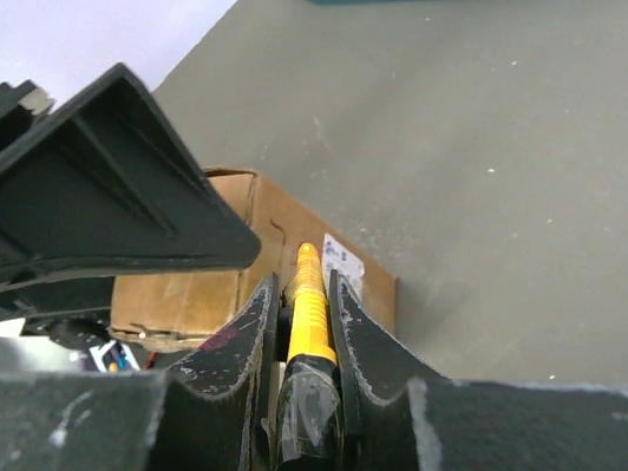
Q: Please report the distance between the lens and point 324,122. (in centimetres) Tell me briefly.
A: Approximately 47.8cm.
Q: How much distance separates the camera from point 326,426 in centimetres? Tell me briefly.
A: Its depth is about 7.2cm.
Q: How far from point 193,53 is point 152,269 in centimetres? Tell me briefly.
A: I get 52.3cm.
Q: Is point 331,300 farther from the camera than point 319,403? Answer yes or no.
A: yes
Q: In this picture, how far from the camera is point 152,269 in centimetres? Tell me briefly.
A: Point 152,269 sits about 14.8cm away.
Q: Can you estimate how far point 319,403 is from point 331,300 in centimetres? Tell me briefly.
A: Roughly 4.6cm.
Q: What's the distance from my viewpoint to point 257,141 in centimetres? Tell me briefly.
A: The depth is 50.7cm.
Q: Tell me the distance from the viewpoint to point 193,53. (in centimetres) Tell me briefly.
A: 59.5cm.
